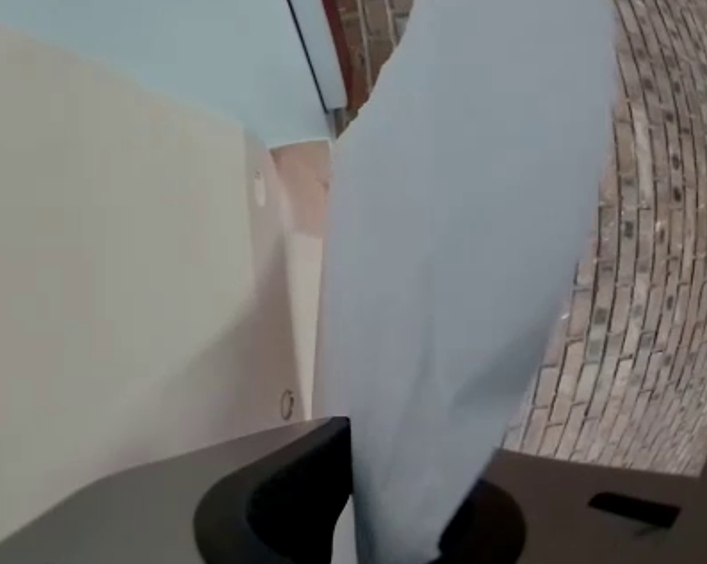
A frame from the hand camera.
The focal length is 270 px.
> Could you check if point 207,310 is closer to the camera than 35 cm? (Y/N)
Y
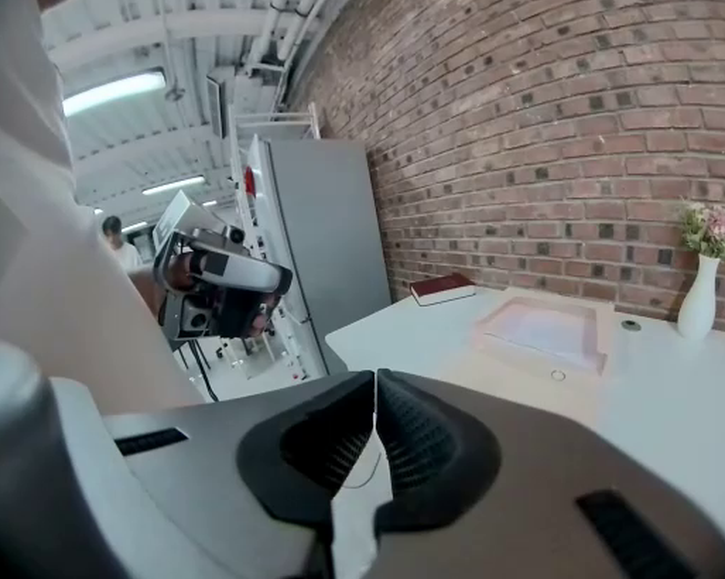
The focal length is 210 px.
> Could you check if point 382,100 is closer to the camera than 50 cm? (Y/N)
N
